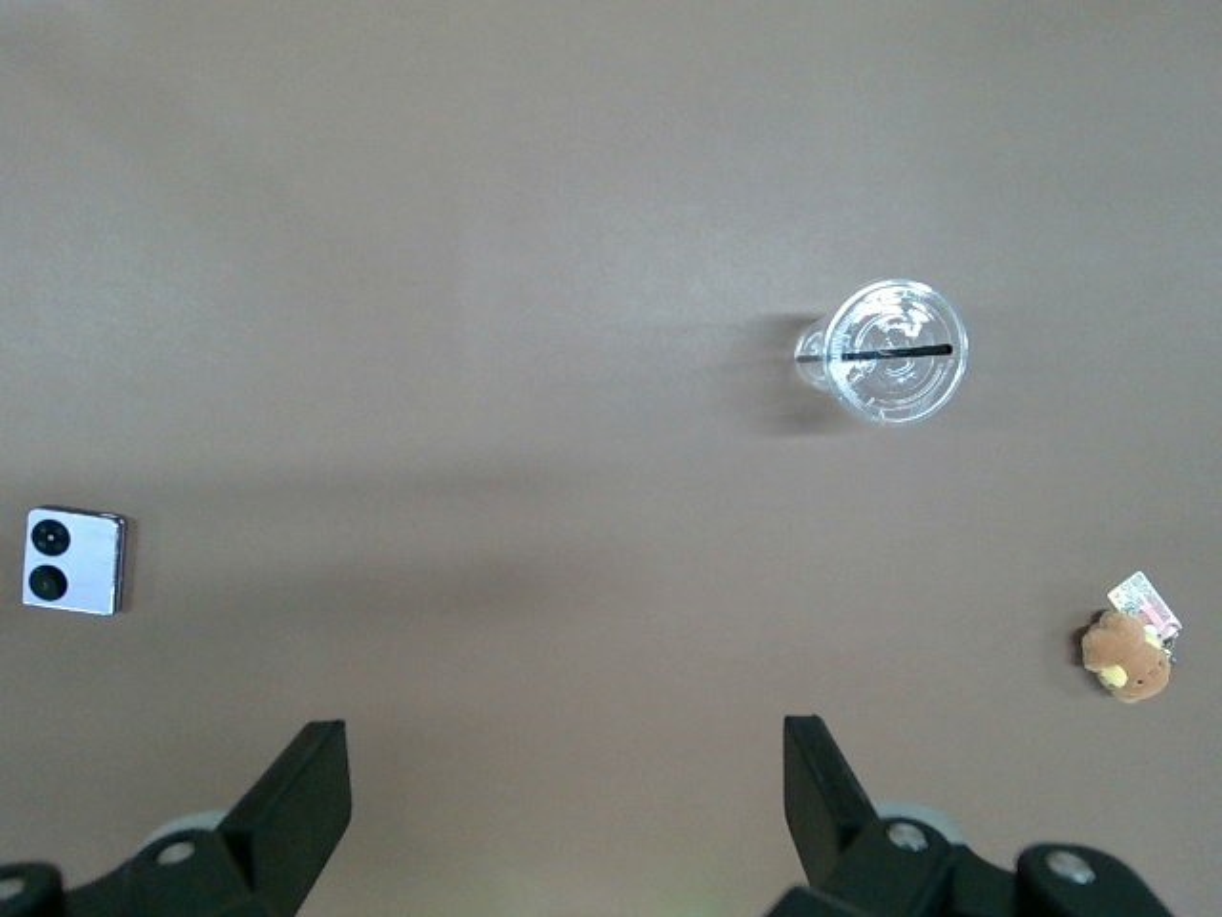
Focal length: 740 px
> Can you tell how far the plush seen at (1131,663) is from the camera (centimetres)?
63.9 centimetres
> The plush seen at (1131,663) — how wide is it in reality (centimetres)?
7.7 centimetres
